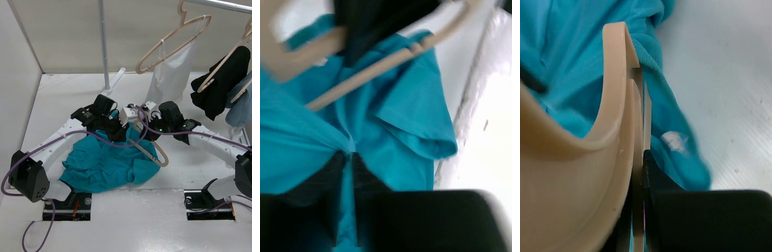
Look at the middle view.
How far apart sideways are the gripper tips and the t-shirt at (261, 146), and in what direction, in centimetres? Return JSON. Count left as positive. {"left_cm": 8.3}
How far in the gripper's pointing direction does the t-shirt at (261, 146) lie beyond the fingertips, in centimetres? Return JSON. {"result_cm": 3.5}
